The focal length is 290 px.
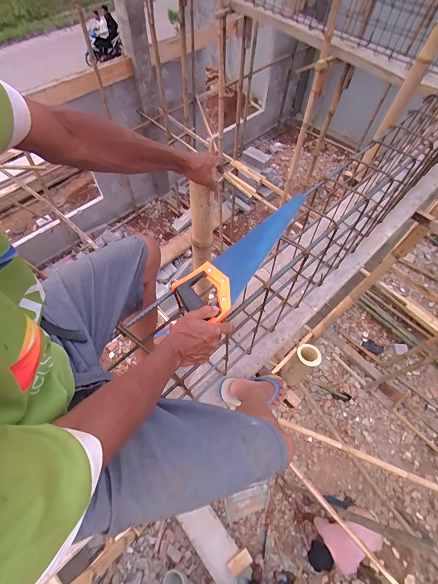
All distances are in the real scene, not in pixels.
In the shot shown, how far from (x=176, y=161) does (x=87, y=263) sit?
26.6 centimetres

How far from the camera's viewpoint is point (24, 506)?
0.186m

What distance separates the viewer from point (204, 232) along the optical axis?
0.819 meters

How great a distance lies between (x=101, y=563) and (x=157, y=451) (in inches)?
70.89

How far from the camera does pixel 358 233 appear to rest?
1.352 m

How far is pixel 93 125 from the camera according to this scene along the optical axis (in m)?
0.419

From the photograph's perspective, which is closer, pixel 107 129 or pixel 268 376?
pixel 107 129

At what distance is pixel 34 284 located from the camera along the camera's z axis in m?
0.340

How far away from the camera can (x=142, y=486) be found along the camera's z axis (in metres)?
0.387

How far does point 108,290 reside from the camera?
23.25 inches

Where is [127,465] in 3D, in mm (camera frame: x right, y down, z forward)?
(-124, 235, 394)

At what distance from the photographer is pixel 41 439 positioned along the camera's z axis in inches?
9.44

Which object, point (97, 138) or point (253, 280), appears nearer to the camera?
point (97, 138)

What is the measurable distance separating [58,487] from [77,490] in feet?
0.046

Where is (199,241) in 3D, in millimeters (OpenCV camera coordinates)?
(-58, -150, 860)

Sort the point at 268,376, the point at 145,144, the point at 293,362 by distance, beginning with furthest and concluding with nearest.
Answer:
the point at 268,376 > the point at 293,362 > the point at 145,144

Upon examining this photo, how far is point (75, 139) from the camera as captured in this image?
0.397m

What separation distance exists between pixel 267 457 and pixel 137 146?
56.1cm

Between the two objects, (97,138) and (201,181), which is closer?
(97,138)

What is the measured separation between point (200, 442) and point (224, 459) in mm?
49

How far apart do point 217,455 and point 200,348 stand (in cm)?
16.9

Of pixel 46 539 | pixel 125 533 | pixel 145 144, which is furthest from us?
pixel 125 533

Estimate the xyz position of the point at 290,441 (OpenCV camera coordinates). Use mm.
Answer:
(128, 267, 522)
